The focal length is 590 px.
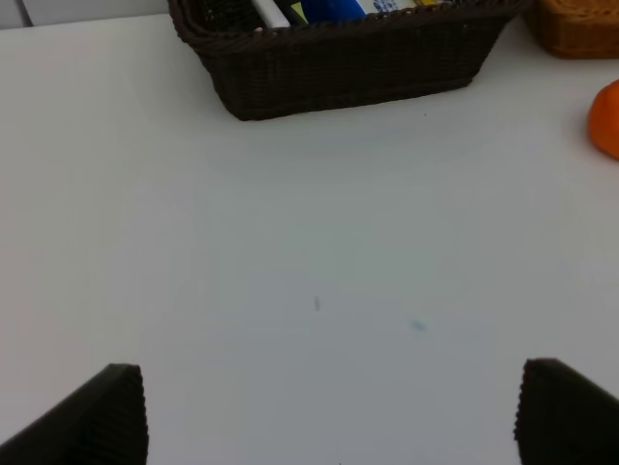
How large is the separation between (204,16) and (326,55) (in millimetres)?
173

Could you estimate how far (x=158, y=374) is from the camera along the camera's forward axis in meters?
0.400

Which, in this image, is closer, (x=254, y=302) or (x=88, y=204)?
(x=254, y=302)

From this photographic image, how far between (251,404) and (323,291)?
98mm

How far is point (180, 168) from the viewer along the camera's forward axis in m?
0.510

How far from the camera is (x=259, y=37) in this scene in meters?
0.453

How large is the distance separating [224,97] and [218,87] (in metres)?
0.011

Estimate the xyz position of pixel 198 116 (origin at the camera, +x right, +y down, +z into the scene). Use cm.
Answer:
(-10.2, -10.7, 54.8)

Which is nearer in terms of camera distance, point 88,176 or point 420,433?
point 420,433

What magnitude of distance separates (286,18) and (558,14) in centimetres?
24.6

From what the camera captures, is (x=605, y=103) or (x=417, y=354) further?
(x=605, y=103)

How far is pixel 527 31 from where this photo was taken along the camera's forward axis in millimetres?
627

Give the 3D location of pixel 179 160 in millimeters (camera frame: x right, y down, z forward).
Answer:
(-112, -63, 516)

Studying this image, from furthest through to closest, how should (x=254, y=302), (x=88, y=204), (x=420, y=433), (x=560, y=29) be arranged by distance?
(x=560, y=29)
(x=88, y=204)
(x=254, y=302)
(x=420, y=433)

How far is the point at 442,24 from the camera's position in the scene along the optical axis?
49.1 centimetres

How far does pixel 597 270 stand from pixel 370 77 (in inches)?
9.66

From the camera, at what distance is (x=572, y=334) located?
16.54 inches

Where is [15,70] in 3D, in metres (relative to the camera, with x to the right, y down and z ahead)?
(-0.284, -0.156, 0.582)

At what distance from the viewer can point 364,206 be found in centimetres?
48.8

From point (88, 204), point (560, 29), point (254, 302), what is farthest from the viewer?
point (560, 29)

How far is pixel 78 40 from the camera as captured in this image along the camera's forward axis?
609 mm

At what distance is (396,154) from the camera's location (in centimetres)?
52.3

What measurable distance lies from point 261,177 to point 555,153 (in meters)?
0.260
